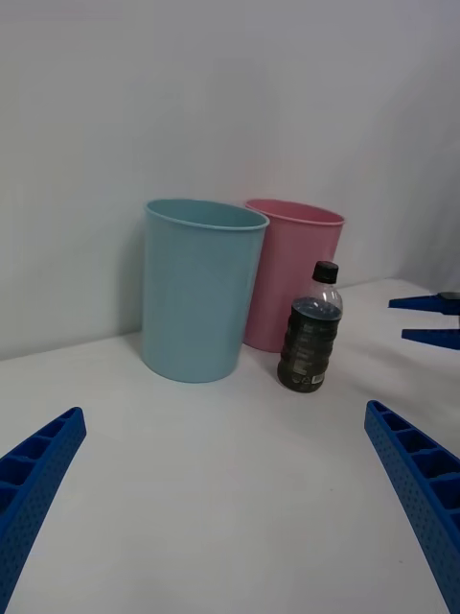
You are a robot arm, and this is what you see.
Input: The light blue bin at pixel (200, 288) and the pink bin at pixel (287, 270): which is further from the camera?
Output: the pink bin
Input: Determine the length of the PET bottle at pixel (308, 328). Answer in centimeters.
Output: around 17.9 centimeters
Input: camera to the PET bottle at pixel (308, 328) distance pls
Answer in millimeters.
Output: around 477 millimeters
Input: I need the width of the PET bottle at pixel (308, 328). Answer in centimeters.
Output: around 6.4 centimeters
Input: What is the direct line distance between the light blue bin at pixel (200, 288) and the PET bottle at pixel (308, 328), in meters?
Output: around 0.146 meters
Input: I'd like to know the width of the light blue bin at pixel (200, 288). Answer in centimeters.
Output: around 13.8 centimeters
